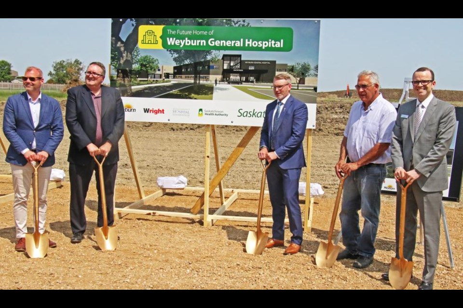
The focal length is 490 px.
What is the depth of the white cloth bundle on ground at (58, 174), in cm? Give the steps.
Opposite edges: (50, 174), (65, 174)
Real span ≈ 29.8 cm
Span in the image = 65 - 50 = 15 px
Depth = focal length * real span / span in the image = 490 * 29.8 / 15 = 973.5 cm
